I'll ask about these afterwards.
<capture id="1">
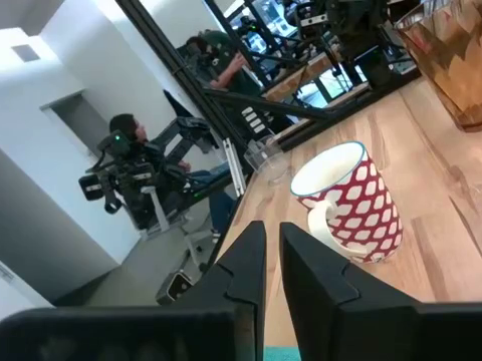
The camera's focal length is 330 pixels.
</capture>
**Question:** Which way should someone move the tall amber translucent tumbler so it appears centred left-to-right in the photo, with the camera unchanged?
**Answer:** left

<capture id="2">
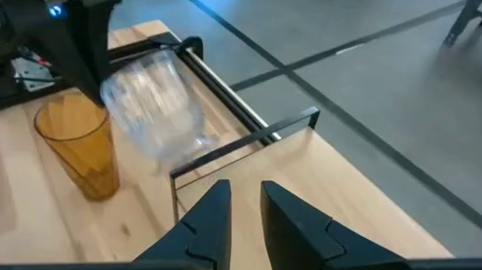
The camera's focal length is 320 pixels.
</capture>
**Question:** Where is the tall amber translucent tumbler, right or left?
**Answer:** left

